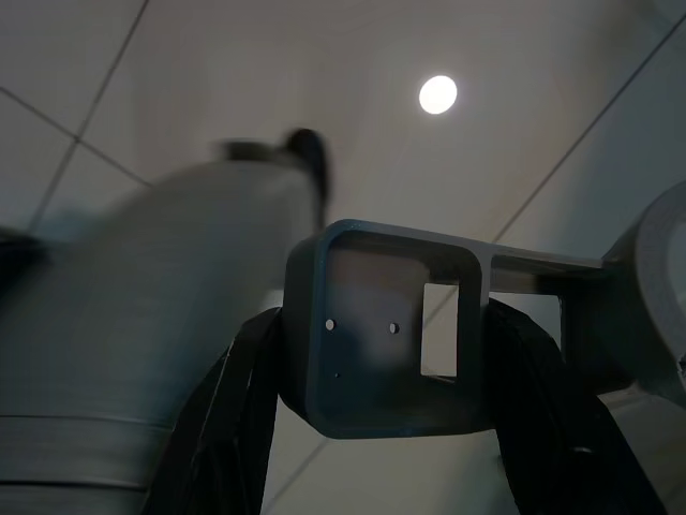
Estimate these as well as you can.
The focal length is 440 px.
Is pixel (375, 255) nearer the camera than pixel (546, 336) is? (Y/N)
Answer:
N
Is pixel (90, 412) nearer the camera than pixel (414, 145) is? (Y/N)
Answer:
Y
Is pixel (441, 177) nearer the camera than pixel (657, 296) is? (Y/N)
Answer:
N
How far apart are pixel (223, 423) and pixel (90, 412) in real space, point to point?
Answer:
About 51 millimeters apart.
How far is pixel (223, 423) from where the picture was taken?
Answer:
Around 69 millimeters.
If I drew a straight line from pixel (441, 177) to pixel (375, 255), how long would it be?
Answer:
It comes to 522 millimeters.
